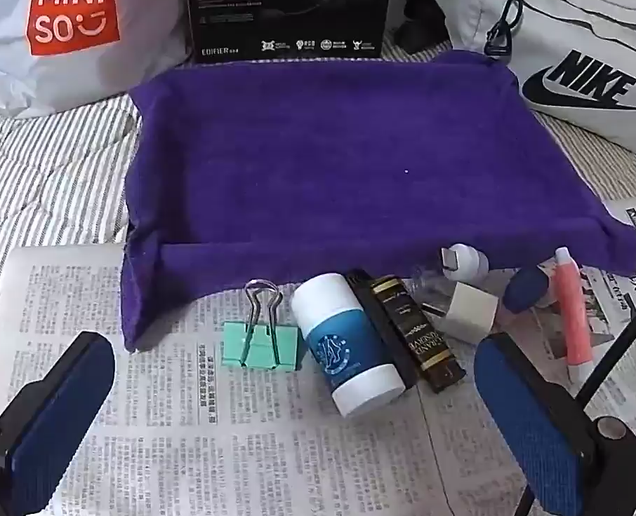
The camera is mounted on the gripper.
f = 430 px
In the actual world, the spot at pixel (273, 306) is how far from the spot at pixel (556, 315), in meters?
Estimated: 0.194 m.
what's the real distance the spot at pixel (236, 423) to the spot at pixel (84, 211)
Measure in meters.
I get 0.202 m.
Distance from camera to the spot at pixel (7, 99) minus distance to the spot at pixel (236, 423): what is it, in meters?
About 0.114 m further away.
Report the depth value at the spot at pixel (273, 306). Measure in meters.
Maybe 0.263 m.
